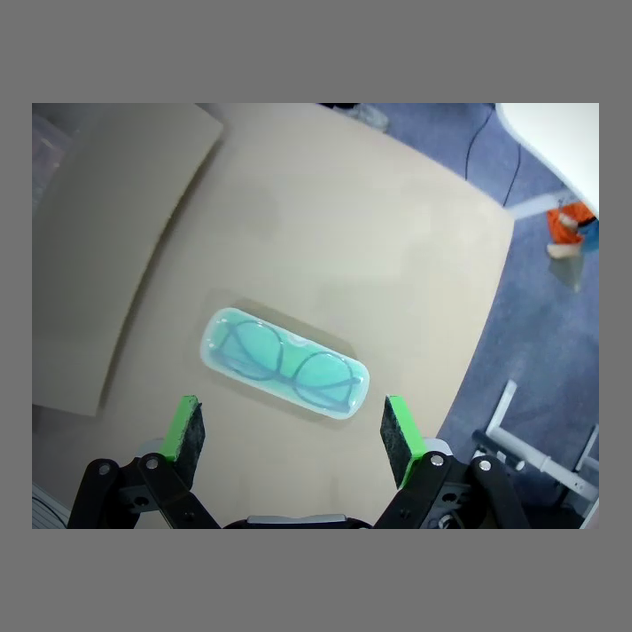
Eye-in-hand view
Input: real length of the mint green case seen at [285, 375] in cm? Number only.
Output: 16.1
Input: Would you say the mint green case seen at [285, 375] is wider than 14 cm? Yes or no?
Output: No.
